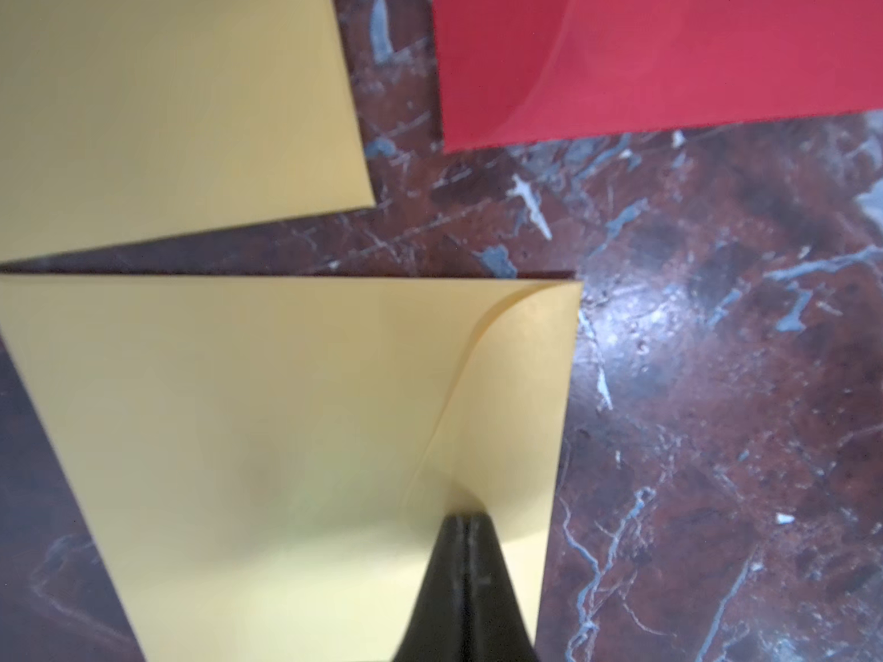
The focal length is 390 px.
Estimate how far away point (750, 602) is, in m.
0.115
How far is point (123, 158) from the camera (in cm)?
6.4
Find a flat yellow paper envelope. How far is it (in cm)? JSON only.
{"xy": [276, 421], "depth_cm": 8.3}
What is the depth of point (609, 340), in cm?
8.1
